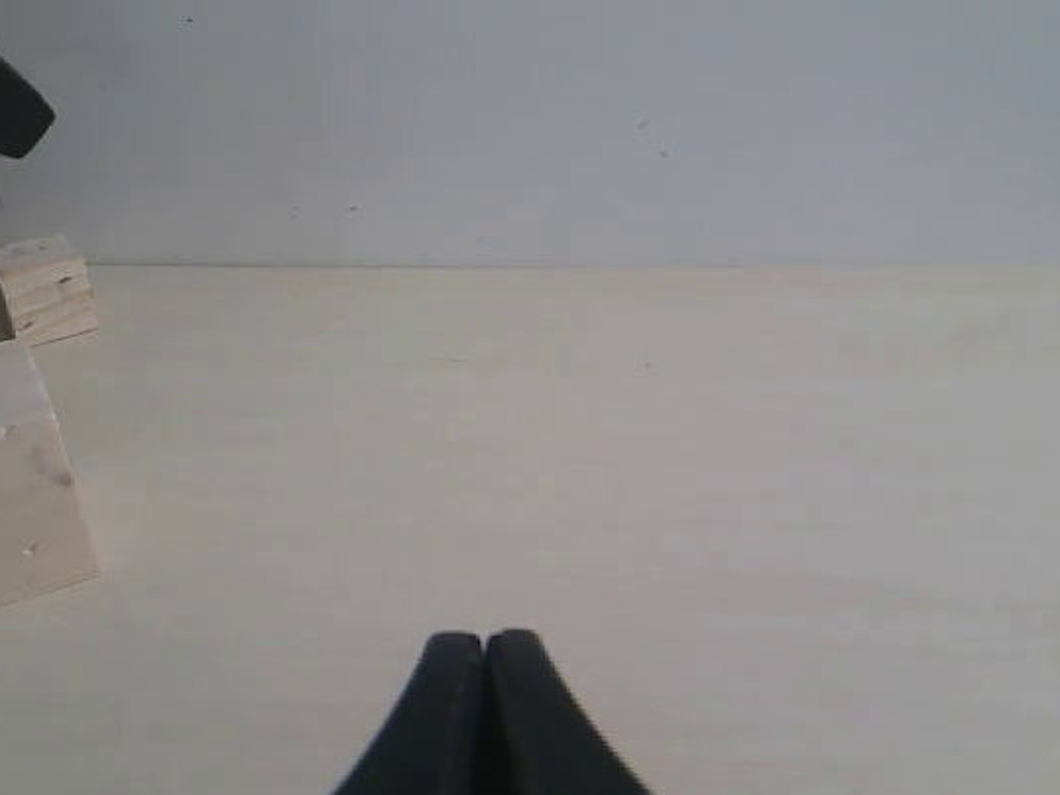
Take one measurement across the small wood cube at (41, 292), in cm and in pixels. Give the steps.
Physical span ≈ 6.4 cm
Edges: (28, 240), (53, 339)
Span in pixels = √((53 − 28)² + (339 − 240)²) = 102 px
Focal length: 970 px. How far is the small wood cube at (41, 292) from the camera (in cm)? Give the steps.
Distance from the camera = focal length × physical span ÷ span in pixels = 970 × 6.4 ÷ 102 = 60.9 cm
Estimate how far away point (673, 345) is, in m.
0.586
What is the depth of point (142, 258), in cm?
70.0
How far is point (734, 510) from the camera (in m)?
0.445
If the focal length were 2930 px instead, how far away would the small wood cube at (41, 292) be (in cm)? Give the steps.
Distance from the camera = focal length × physical span ÷ span in pixels = 2930 × 6.4 ÷ 102 = 183.8 cm
